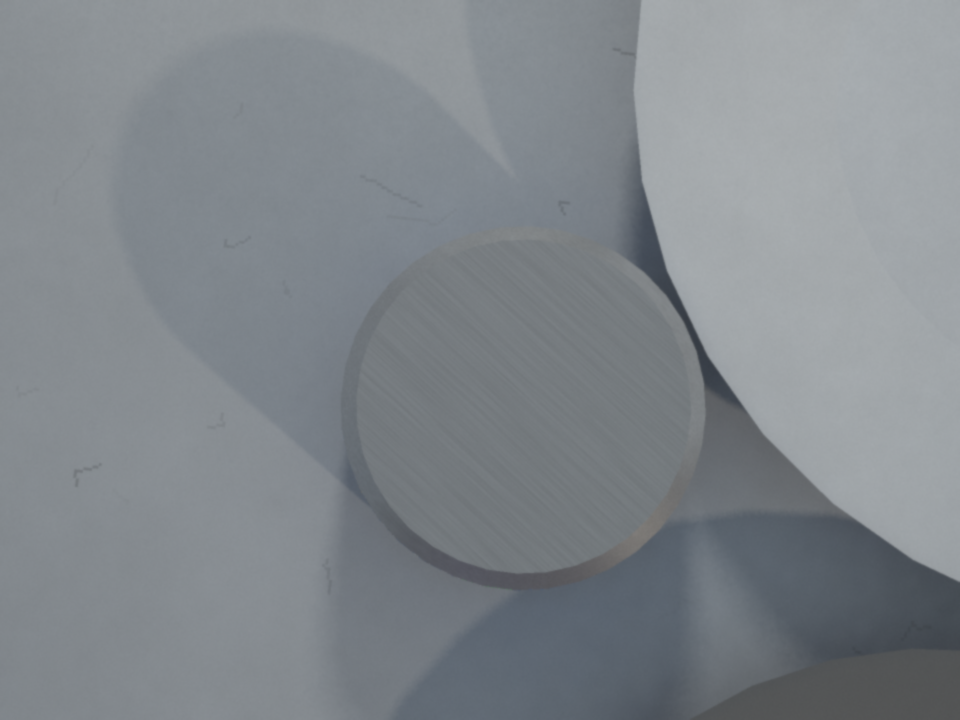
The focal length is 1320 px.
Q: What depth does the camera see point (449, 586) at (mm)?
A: ~334 mm.
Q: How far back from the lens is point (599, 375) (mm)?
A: ~305 mm.
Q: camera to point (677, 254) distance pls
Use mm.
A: ~318 mm.
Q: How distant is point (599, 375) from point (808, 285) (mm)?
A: ~65 mm.
